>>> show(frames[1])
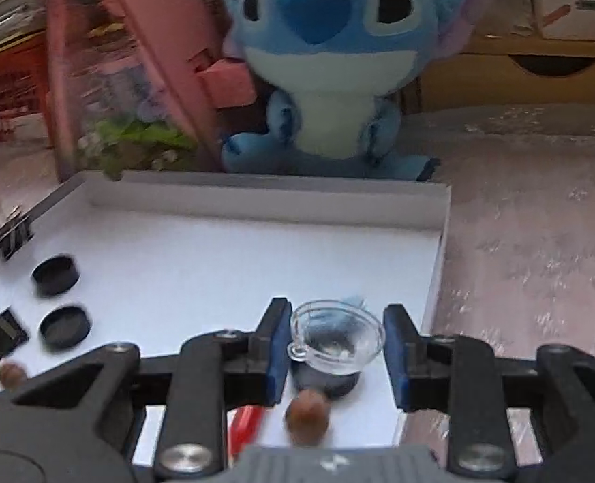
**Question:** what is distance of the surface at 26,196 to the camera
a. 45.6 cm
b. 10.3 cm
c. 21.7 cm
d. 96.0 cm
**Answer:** a

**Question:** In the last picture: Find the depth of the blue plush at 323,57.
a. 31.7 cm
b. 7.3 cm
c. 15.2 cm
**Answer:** a

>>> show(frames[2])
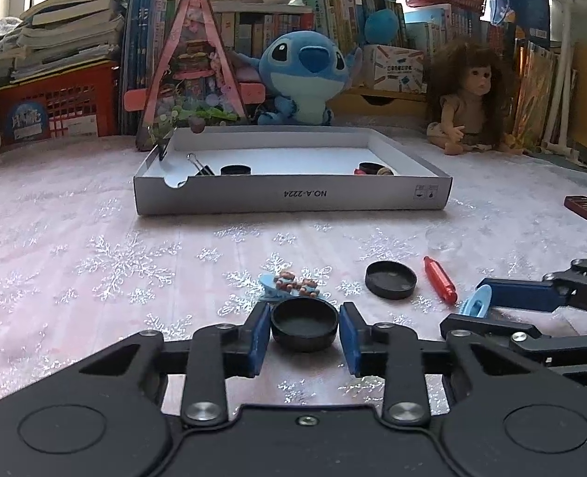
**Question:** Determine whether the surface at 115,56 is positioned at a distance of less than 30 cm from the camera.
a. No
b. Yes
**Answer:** a

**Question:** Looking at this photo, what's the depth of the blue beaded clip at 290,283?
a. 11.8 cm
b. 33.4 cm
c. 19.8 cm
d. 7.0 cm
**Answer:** c

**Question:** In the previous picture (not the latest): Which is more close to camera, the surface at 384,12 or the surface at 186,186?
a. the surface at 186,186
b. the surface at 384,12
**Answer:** b

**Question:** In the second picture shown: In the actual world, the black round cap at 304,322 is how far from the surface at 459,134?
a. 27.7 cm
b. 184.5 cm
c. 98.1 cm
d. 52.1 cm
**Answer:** d

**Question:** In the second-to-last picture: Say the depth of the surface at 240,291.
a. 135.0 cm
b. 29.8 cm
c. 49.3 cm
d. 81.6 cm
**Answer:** b

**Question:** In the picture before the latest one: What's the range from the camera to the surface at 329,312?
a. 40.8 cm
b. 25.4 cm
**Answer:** b

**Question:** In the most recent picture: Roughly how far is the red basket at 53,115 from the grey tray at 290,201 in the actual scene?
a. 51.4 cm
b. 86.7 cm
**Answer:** a

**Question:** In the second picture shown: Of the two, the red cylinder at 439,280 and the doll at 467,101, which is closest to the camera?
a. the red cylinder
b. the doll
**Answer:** a

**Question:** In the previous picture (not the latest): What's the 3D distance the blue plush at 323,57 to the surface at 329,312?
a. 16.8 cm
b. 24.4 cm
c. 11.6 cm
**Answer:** a

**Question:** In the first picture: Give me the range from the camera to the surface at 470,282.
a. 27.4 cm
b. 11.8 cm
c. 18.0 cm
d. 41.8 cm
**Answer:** a

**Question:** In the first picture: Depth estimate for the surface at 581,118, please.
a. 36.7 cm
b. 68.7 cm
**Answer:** a

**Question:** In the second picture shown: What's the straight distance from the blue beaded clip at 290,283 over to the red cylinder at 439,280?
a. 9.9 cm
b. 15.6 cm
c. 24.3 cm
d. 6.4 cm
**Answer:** a

